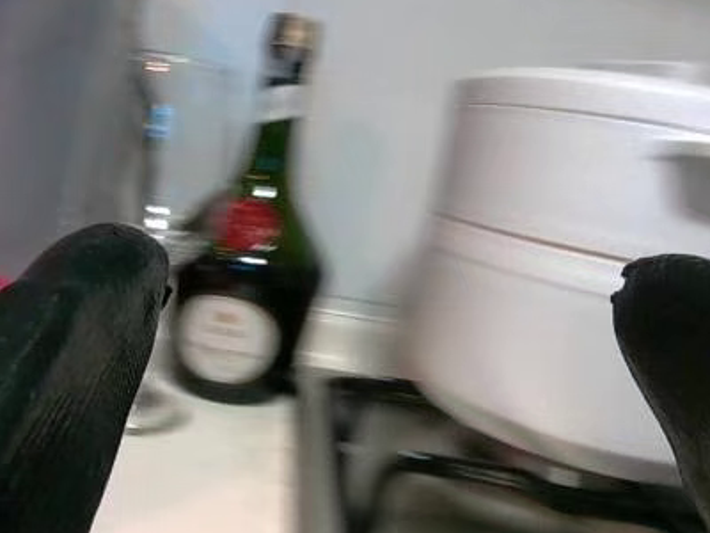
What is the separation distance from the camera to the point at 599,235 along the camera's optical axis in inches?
12.03

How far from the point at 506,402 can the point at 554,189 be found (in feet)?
0.326

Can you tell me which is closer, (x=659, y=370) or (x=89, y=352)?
(x=89, y=352)

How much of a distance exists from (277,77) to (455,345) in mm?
211

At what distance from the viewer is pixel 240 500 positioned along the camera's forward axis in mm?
348

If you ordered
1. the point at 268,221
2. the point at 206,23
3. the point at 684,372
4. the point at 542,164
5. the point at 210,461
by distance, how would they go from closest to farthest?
the point at 684,372 < the point at 542,164 < the point at 210,461 < the point at 268,221 < the point at 206,23

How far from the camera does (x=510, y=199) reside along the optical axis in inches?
12.97

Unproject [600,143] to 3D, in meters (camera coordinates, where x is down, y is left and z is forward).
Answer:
(-0.053, -0.105, 0.303)

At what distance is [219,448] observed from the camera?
1.308ft

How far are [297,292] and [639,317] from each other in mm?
366

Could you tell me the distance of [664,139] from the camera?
11.50 inches

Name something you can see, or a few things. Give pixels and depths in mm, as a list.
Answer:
- white pot (540, 315): 320 mm
- bottle (245, 279): 438 mm

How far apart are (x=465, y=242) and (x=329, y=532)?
5.74 inches

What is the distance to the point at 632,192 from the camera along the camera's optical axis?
299 mm

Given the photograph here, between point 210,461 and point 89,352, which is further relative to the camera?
point 210,461

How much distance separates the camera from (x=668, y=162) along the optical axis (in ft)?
0.961

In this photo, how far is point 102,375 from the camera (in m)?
0.077

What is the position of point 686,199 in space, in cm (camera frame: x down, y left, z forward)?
(-2.8, -13.6, 29.4)
